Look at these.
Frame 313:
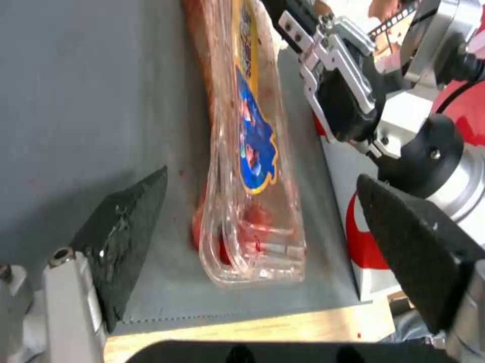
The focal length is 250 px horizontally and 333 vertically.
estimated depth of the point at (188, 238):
14.8cm
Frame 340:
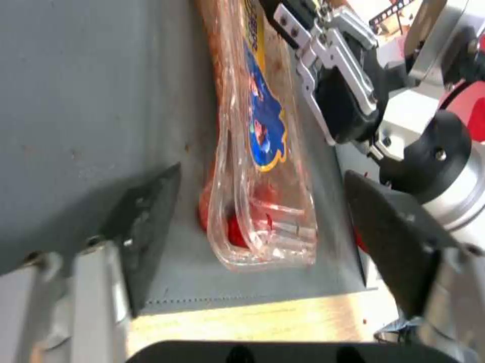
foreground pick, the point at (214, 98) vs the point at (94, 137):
The point at (94, 137)
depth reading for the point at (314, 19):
17.1cm
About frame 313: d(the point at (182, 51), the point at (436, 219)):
17.6cm
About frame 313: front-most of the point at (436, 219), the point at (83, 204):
The point at (436, 219)
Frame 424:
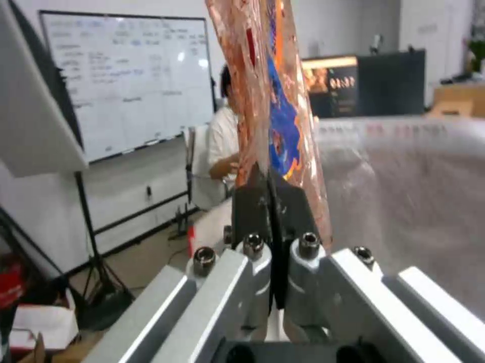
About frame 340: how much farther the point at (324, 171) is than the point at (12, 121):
27.8cm
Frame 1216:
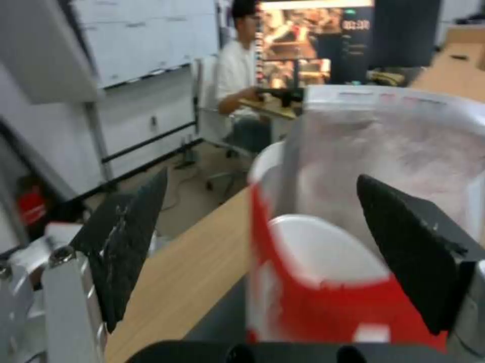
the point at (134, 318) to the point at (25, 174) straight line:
244.0cm
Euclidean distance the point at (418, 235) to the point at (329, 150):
41.8cm
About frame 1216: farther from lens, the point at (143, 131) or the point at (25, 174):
The point at (143, 131)
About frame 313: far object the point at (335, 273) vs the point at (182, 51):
The point at (335, 273)
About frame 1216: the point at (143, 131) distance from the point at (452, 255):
312.2cm
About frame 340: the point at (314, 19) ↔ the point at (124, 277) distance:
16.8cm
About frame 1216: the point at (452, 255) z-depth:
7.3cm
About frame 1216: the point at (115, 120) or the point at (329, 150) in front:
The point at (329, 150)
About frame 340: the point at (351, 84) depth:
15.9cm
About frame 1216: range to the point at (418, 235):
8.5cm
